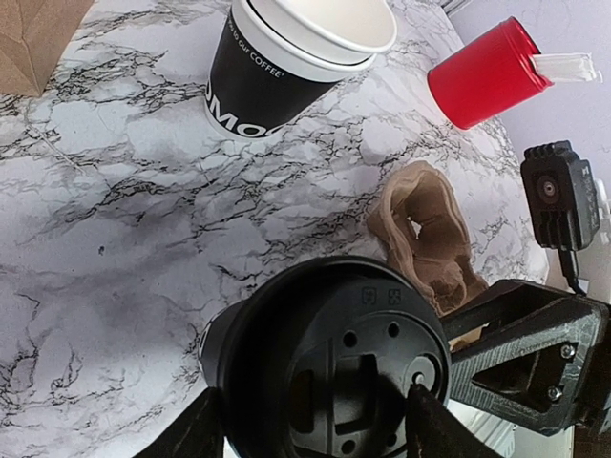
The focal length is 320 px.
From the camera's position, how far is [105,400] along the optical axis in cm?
14.3

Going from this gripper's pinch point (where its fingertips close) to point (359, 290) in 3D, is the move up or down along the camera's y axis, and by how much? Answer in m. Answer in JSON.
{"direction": "up", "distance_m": 0.037}

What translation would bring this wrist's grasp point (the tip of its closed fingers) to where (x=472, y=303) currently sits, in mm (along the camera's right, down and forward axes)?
(83, -17, 59)

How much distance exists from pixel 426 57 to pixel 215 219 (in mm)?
417

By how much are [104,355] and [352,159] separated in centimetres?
24.5

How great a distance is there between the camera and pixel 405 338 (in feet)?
0.32

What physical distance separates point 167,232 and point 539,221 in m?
0.21

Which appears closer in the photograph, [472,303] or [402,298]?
[402,298]

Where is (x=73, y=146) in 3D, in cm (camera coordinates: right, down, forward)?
(-15.2, -5.7, 16.3)

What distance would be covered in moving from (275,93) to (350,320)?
12.9 cm

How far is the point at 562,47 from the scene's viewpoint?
0.43m

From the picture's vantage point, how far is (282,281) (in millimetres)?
96

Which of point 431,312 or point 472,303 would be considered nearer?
point 431,312

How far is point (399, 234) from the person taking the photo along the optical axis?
230 millimetres

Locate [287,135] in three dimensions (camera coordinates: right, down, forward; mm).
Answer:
(-19, -80, 251)

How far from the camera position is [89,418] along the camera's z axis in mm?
135

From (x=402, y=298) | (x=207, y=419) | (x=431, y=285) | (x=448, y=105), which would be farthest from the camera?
(x=448, y=105)

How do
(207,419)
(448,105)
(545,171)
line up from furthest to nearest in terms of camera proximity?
(448,105), (545,171), (207,419)

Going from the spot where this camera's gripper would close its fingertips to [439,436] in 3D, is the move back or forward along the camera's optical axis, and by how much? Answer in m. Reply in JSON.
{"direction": "back", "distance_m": 0.030}

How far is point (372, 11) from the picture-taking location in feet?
0.47

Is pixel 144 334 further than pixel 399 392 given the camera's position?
Yes

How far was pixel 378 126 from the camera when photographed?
12.32 inches

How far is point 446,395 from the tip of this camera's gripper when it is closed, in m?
0.05

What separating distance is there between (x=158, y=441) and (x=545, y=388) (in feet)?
0.51

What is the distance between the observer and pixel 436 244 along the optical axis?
0.946ft

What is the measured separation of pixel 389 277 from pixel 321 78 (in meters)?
0.10

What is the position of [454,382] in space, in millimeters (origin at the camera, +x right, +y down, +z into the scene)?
(56, 57, 109)
